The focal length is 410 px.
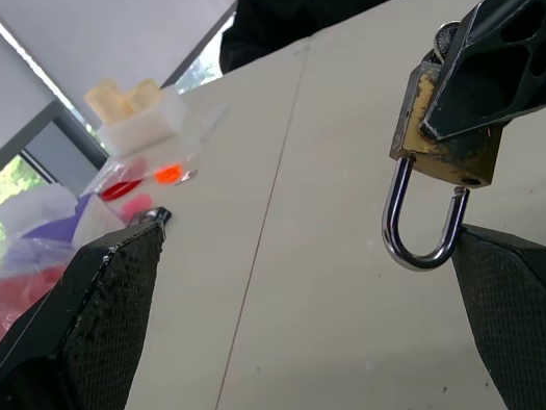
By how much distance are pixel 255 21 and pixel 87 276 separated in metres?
0.97

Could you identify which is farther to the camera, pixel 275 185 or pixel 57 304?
pixel 275 185

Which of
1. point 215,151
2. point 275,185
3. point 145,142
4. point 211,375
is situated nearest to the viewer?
point 211,375

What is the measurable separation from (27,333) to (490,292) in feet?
0.27

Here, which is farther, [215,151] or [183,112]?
[183,112]

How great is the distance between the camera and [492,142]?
91 mm

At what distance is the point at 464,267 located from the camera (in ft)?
0.31

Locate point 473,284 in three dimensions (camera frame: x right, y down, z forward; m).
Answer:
(0.043, 0.017, 0.089)

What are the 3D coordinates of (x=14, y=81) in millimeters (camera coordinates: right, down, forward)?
(-529, -252, 824)

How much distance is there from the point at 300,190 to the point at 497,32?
0.29 metres

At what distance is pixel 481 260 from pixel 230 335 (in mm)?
223

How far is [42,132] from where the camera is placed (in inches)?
35.07

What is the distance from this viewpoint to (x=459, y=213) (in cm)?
9.3

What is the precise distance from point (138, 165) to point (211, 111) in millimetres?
139

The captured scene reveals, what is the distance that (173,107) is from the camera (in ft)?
2.08

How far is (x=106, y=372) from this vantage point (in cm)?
6.7

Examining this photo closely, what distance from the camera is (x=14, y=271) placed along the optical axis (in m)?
0.36

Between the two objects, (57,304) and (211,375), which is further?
(211,375)

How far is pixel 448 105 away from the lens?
8.6 cm

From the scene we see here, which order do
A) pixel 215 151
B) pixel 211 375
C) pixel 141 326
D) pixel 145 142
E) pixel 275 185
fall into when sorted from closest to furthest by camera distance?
pixel 141 326
pixel 211 375
pixel 275 185
pixel 215 151
pixel 145 142

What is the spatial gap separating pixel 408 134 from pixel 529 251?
1.30 inches

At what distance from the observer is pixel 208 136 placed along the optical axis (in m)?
0.56

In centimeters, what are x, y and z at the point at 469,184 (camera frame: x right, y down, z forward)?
(4.6, -0.5, 9.6)
